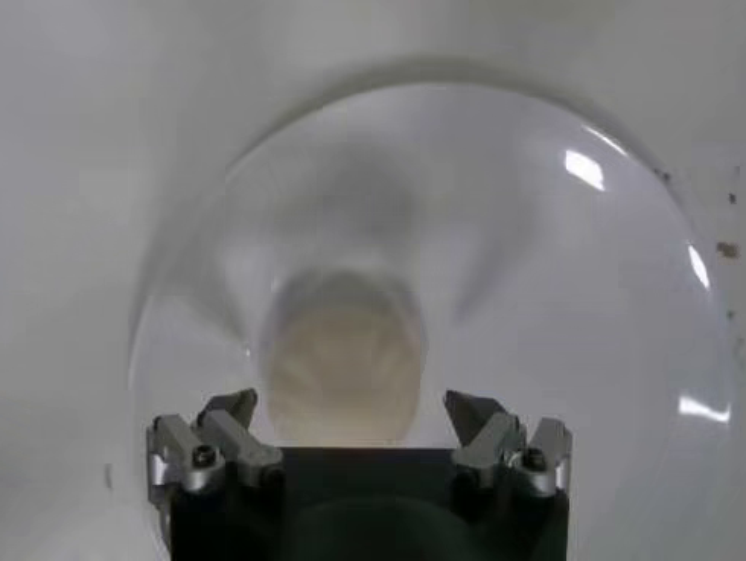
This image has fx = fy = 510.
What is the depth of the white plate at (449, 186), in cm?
27.5
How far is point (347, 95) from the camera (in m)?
0.27
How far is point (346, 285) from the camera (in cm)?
26.6
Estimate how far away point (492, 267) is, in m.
0.27
